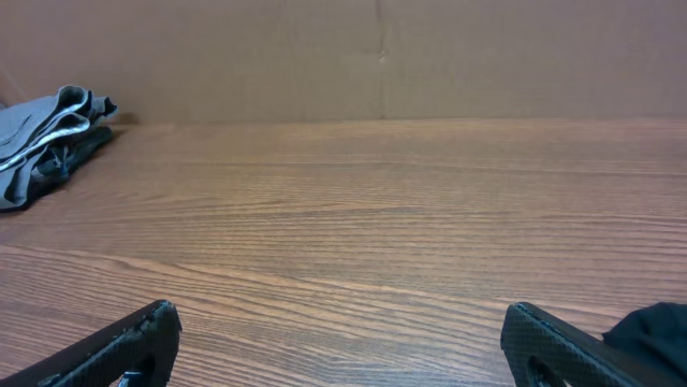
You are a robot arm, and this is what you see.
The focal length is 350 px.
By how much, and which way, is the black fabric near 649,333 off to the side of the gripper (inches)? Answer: 8.3 inches to the right
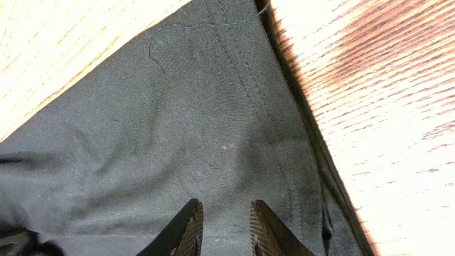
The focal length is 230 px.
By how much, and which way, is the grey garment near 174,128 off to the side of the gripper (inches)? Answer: 1.3 inches to the left
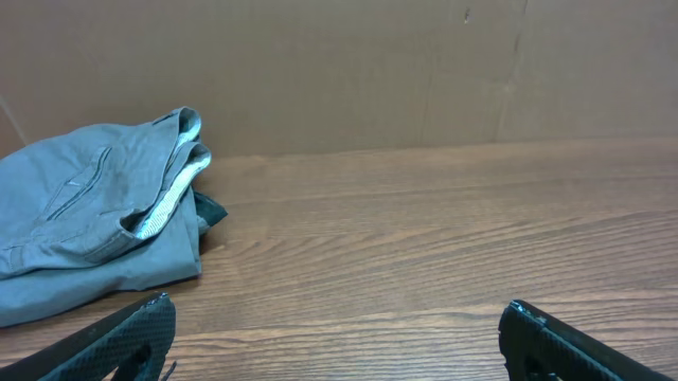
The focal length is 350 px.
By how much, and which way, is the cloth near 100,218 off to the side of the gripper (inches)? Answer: 8.8 inches to the left
